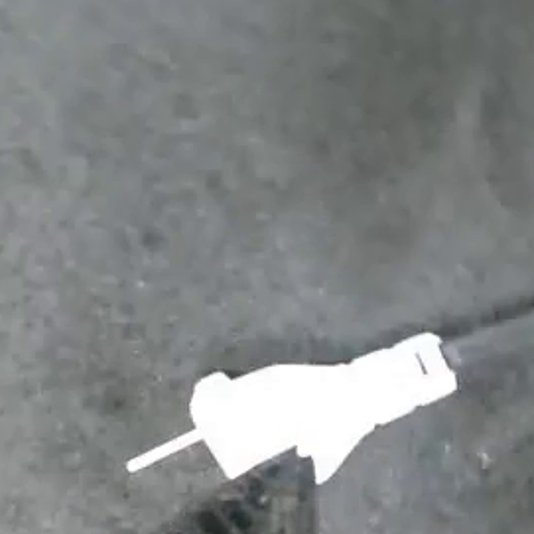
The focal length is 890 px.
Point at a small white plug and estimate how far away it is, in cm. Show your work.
Pixel: (308, 408)
Edges: (151, 450), (451, 392)
Size in pixels = sqrt((451 - 151)**2 + (450 - 392)**2) = 306 px
Actual size ~ 5.2 cm
Depth = focal length * actual size / size in pixels = 890 * 5.2 / 306 = 15.1 cm
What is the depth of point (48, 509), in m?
0.161
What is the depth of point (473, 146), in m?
0.124
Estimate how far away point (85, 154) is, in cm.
12.5
